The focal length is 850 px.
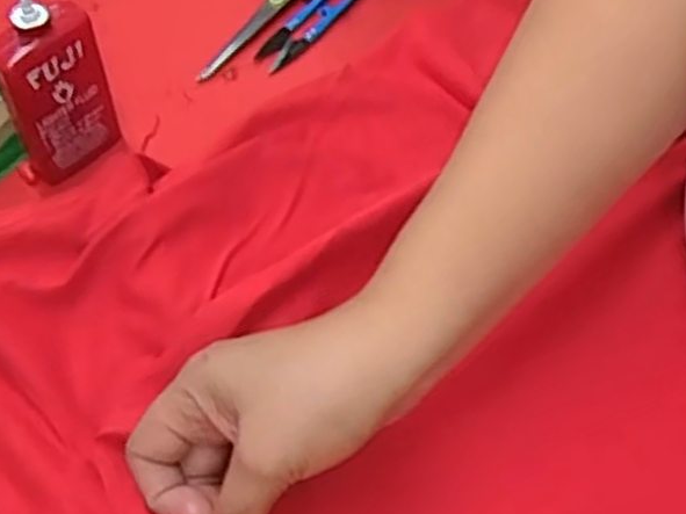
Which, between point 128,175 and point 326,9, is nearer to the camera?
point 128,175

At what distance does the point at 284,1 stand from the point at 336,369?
0.34m

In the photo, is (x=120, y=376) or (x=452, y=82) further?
(x=452, y=82)

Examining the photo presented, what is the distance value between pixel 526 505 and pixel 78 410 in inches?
8.94

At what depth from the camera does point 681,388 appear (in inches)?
17.32

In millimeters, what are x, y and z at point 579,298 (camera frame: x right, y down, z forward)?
(128, 23, 462)

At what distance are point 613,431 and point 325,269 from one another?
0.17 meters

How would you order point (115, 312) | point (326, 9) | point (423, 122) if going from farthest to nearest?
point (326, 9), point (423, 122), point (115, 312)

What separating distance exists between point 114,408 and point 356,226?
0.16m

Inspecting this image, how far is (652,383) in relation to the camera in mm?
442

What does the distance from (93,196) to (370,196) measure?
16.0cm

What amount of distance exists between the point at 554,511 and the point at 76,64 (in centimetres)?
33.7

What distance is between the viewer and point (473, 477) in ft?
1.35

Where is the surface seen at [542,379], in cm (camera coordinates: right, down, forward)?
(10.4, 6.4, 44.2)

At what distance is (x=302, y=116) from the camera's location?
521mm

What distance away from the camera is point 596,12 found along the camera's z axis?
13.42 inches

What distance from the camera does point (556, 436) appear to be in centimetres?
42.8

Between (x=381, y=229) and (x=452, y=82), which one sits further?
(x=452, y=82)

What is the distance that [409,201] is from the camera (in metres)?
0.47

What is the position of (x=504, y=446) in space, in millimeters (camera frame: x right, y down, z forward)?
(81, 95, 423)

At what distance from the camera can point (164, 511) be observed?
1.185 ft

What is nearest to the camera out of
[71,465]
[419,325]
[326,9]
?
[419,325]

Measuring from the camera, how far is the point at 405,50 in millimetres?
560
